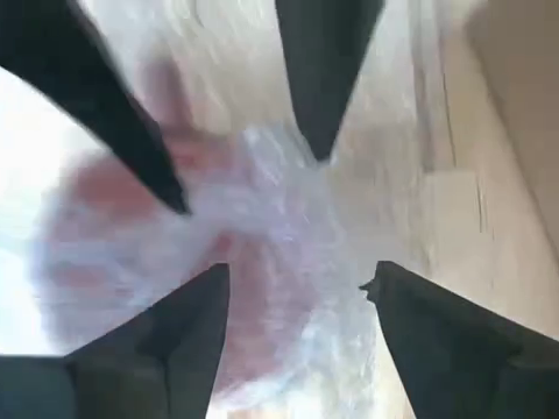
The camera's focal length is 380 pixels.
(1) If I'm looking through this camera, how far away is pixel (267, 57), in centimetres? Round it. Return JSON.
Solution: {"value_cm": 22}
(2) depth from camera for pixel (163, 105)
Measure in centimetres. Round it. Return JSON.
Solution: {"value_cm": 22}
(3) What depth does the camera see pixel (388, 270) at, in centimetres? Round it. Return JSON.
Solution: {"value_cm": 10}
(4) Range to pixel (328, 310), in centimetres? Round it. Return JSON.
Solution: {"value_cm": 23}
(5) distance from pixel (444, 118) to pixel (29, 180), in centimetres? Round it. Return JSON.
Solution: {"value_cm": 25}
(6) Check whether the distance from the camera to pixel (444, 118) exceeds 10 cm. Return JSON.
Solution: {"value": true}
